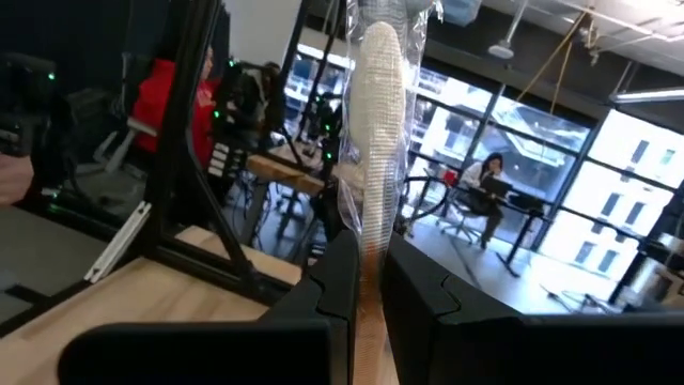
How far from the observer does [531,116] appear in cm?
401.7

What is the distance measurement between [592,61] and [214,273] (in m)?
4.628

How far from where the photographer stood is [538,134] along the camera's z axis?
4053mm

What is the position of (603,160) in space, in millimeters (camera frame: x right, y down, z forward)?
(3086, -331, 4047)

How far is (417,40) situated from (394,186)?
42 mm

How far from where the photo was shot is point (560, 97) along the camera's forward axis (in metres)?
3.908

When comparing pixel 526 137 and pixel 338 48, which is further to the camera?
pixel 526 137

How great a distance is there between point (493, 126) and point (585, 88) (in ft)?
3.418

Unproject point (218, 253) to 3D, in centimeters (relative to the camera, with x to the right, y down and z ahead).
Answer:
(-25.0, 13.3, 71.7)

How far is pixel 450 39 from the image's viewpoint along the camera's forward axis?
3886 mm

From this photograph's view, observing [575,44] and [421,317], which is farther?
[575,44]

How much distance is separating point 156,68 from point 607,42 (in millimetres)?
4159

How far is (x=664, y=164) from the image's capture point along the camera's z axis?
3.955m

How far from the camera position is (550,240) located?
4290 millimetres

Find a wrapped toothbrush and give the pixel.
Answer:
[379, 118]

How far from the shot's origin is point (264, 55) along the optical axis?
11.929 feet

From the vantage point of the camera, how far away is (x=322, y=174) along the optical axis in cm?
168.8

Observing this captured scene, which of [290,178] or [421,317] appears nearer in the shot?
[421,317]
